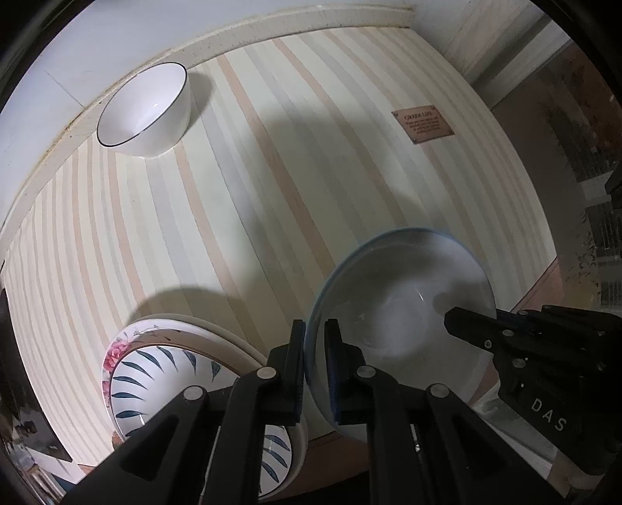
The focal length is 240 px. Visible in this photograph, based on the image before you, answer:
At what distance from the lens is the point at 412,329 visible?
14.4 cm

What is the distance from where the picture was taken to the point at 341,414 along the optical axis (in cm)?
6.4

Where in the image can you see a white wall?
(116,47)

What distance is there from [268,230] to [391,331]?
0.131m

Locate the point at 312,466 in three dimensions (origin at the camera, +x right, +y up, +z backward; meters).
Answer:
(-0.002, -0.220, -0.191)

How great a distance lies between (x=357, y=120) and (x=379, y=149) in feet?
0.136

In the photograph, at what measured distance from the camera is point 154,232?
195mm

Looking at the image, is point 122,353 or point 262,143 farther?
point 262,143

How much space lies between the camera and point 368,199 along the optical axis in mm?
216

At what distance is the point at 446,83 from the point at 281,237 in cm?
34.0

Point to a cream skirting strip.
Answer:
(271, 29)

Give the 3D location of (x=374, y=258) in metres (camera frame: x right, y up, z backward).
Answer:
(0.035, 0.003, -0.136)

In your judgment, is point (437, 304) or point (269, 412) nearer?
point (269, 412)

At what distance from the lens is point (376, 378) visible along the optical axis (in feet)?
0.235

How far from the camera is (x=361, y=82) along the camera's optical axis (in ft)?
0.742

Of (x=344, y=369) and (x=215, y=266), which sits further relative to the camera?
(x=215, y=266)

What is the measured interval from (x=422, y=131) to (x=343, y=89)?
10.5 cm

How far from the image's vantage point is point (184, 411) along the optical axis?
0.054 m

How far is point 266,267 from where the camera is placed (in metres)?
0.204
